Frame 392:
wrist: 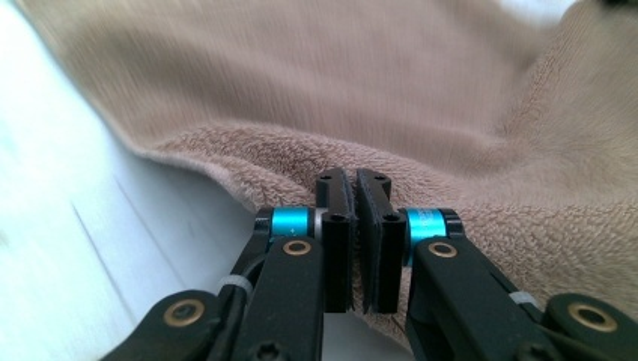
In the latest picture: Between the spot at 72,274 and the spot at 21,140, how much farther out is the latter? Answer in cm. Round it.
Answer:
3
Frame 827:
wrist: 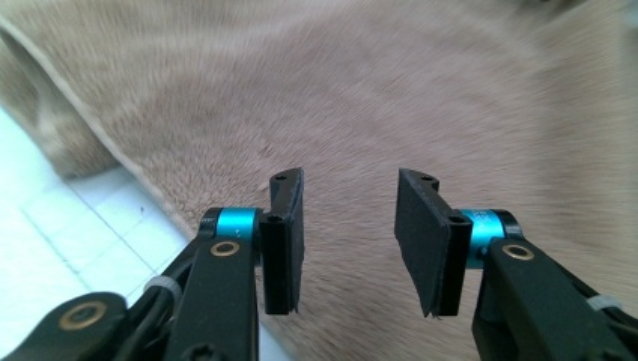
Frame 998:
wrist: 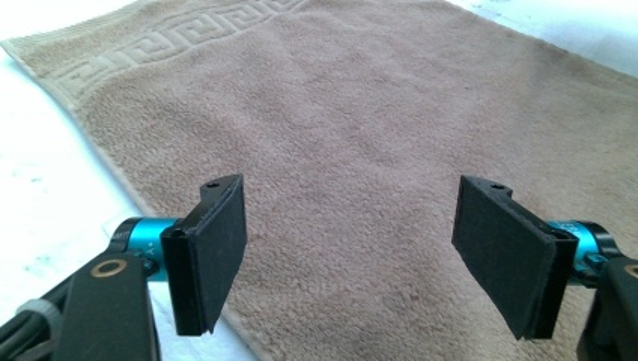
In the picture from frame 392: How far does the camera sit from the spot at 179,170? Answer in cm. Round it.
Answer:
15
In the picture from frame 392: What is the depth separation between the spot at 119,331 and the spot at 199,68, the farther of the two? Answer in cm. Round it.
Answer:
6
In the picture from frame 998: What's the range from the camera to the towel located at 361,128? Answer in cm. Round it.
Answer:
22
